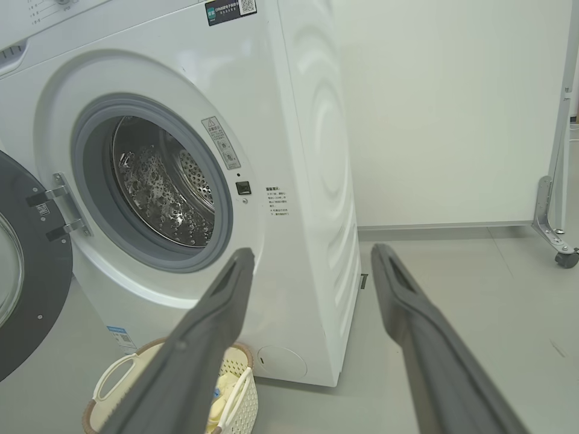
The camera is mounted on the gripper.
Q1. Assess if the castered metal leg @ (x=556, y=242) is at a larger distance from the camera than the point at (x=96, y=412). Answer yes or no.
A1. yes

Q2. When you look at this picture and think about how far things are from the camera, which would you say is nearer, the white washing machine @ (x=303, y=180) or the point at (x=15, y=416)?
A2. white washing machine @ (x=303, y=180)

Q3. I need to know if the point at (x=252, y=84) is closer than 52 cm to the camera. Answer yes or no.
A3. yes

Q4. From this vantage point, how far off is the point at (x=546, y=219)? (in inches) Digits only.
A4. 35.3

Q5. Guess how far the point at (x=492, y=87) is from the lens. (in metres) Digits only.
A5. 0.803

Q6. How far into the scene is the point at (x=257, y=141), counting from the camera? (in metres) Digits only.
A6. 0.411

